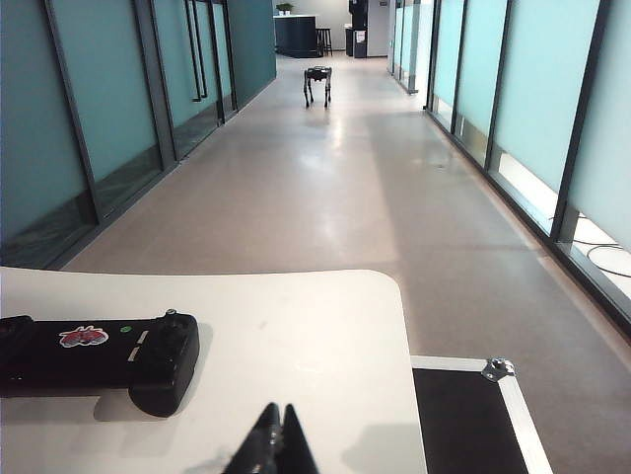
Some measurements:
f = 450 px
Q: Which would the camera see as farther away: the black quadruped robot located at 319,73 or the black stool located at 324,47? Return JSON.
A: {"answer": "black stool"}
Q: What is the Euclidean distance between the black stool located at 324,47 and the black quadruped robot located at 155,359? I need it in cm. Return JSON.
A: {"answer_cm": 772.3}
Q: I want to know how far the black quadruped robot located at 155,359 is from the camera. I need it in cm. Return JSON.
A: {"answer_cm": 39.9}
